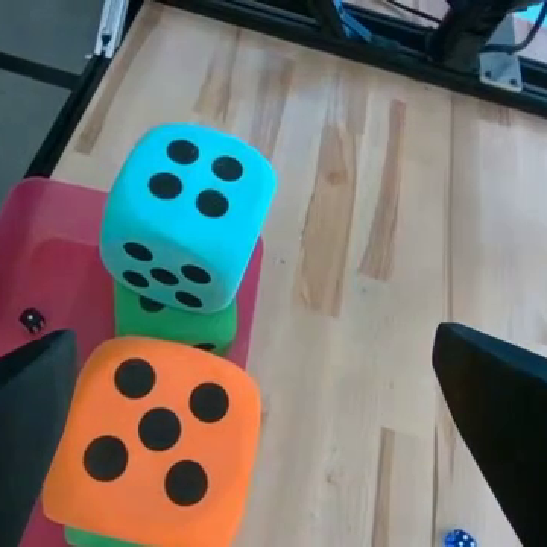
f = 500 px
Distance from the fingertips to the green die at (178,322): 0.200 metres.
Distance from the fingertips to the orange die at (155,441): 0.105 metres.
Distance from the fingertips to the teal die at (186,205): 0.151 metres.
